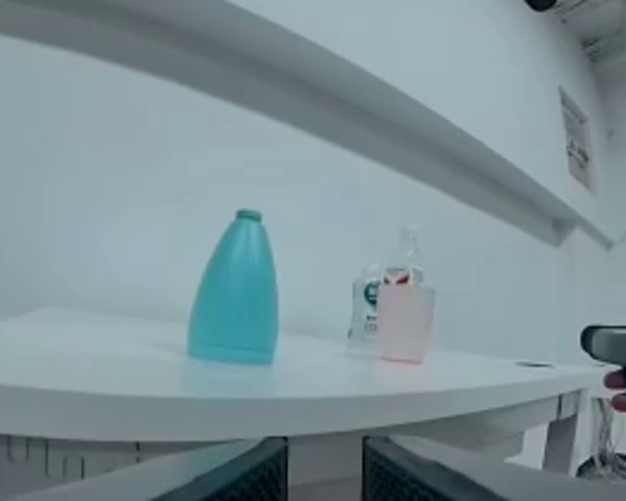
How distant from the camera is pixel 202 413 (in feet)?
0.589

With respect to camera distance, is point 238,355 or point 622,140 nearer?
point 238,355

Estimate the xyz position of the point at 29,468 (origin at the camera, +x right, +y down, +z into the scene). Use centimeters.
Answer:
(-15.2, 11.5, 14.8)

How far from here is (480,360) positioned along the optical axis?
0.573m

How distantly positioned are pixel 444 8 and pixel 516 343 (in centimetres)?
152.7

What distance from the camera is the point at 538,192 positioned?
1.590 metres

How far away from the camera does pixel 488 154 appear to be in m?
1.331

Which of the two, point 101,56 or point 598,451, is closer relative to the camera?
point 101,56

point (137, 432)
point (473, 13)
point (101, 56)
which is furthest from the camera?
point (473, 13)

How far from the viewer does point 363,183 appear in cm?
114.0

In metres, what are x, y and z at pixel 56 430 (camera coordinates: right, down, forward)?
(-0.124, 0.085, 0.143)

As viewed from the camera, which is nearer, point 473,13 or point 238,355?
point 238,355

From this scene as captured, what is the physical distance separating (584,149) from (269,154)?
7.197ft

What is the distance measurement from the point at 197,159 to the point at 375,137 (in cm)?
61.0

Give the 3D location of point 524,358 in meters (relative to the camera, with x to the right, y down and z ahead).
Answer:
(1.028, 0.525, 1.567)

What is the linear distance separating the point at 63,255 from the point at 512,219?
1.756 metres

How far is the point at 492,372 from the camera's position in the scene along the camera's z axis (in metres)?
0.416

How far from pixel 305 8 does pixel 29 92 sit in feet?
2.394

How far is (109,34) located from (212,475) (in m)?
1.047

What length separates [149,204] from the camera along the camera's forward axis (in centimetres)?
80.1

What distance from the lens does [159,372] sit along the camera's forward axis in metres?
0.225

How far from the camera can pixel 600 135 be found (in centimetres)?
226.8

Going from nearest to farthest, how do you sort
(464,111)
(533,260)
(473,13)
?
1. (464,111)
2. (473,13)
3. (533,260)
